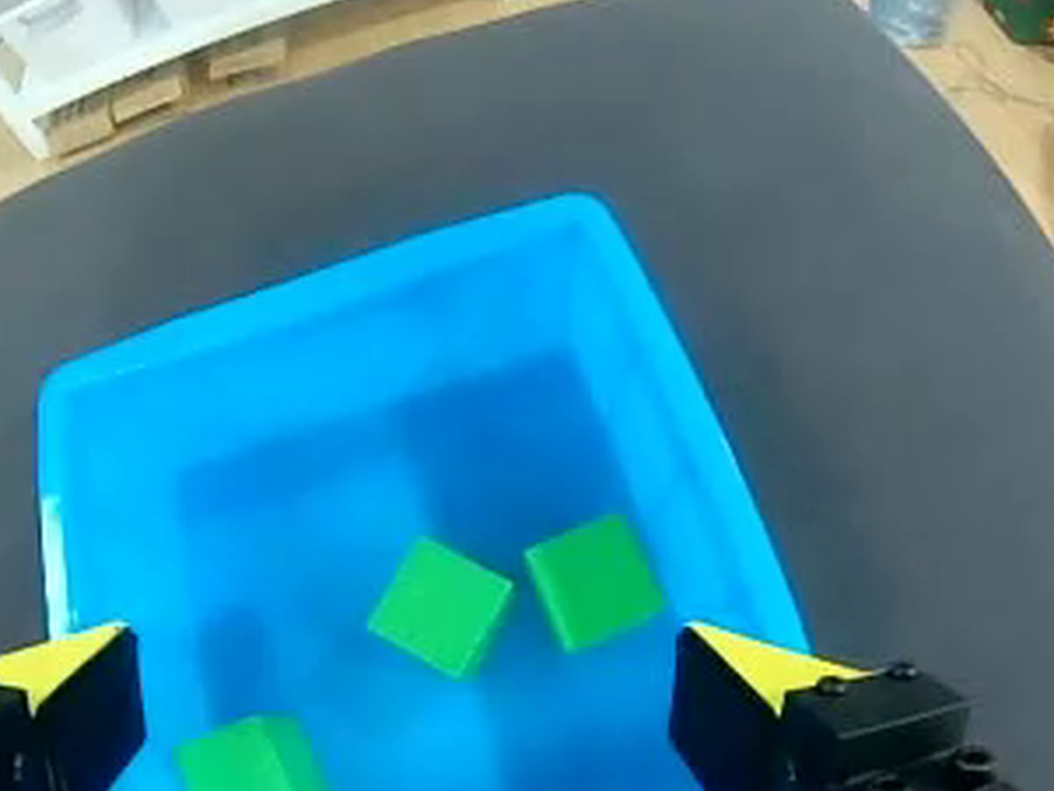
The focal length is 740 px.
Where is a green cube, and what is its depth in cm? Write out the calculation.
Position in the image: (446, 603)
Edge pixels: (394, 581), (492, 635)
Size in pixels = √((492 − 394)² + (635 − 581)²) = 112 px
Actual size ≈ 3.0 cm
Distance = focal length × actual size / size in pixels = 740 × 3.0 / 112 = 19.8 cm
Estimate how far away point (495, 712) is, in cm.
20.2
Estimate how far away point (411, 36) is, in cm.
141.5
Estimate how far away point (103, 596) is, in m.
0.186
